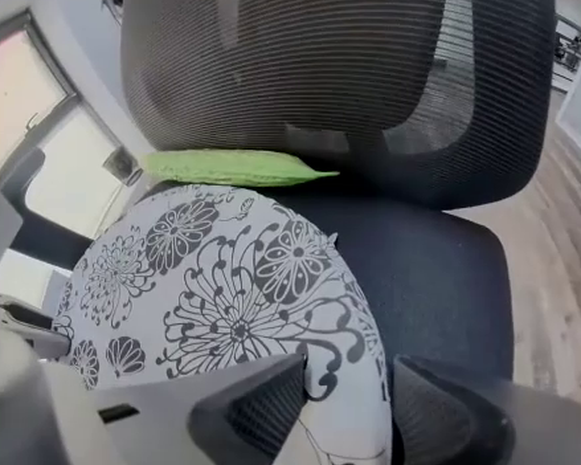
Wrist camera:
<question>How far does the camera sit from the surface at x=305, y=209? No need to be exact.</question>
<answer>7 inches.</answer>
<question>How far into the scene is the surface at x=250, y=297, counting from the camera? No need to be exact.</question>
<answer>5 inches.</answer>
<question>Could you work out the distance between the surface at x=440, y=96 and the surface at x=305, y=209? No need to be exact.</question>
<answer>5 inches.</answer>
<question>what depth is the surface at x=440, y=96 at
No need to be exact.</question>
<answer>4 inches.</answer>
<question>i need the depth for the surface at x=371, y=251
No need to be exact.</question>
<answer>5 inches.</answer>
